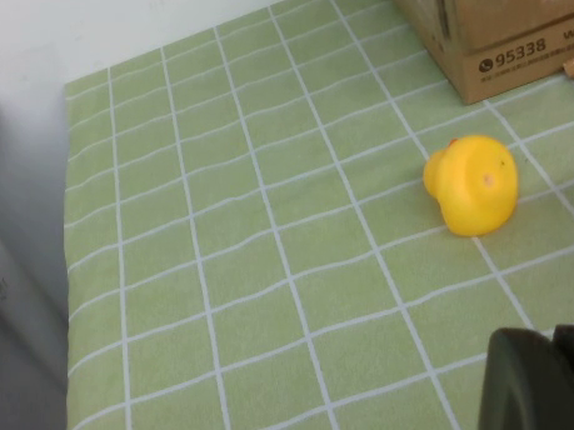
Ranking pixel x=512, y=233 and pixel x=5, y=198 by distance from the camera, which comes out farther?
pixel x=5, y=198
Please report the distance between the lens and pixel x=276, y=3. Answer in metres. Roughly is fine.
0.61 meters
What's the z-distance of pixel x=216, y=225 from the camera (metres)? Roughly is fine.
0.44 meters
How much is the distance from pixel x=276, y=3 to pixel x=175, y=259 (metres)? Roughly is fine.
0.28 meters
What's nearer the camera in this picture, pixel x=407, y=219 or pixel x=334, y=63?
pixel x=407, y=219
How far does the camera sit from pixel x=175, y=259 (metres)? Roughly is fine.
0.43 meters
